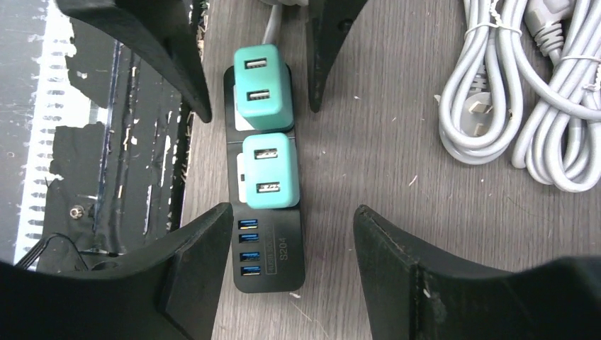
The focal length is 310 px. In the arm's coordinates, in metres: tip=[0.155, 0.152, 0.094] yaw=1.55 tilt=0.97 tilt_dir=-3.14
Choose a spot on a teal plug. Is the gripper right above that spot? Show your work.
Teal plug: at (268, 149)
Spot straight below the gripper: (291, 210)
Offset right in the image ≈ -0.012 m
Offset up in the image ≈ 0.033 m
Image right, in the arm's axes = (cos(yaw), sin(yaw)) = (cos(1.55), sin(1.55)) = (0.021, 1.000)
Image up, in the arm's axes = (-sin(yaw), cos(yaw)) = (-1.000, 0.021)
Move = offset right · image right + offset up · image up = -0.012 · (0.021, 1.000) + 0.033 · (-1.000, 0.021) = (-0.033, -0.011) m
New position = tip + move = (0.155, 0.152) + (-0.033, -0.011) = (0.122, 0.141) m
Distance to move = √((-0.033)² + (-0.011)²) = 0.035 m
Lined up (within 0.02 m)? 0.035 ≥ 0.02, so no
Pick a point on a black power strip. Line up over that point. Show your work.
Black power strip: at (268, 251)
Spot straight below the gripper: (291, 210)
Offset right in the image ≈ -0.017 m
Offset up in the image ≈ -0.028 m
Image right, in the arm's axes = (cos(yaw), sin(yaw)) = (cos(1.55), sin(1.55)) = (0.021, 1.000)
Image up, in the arm's axes = (-sin(yaw), cos(yaw)) = (-1.000, 0.021)
Move = offset right · image right + offset up · image up = -0.017 · (0.021, 1.000) + (-0.028) · (-1.000, 0.021) = (0.028, -0.018) m
New position = tip + move = (0.155, 0.152) + (0.028, -0.018) = (0.183, 0.134) m
Distance to move = √(0.028² + (-0.018)²) = 0.033 m
Already lined up (within 0.02 m)? 0.033 ≥ 0.02, so no
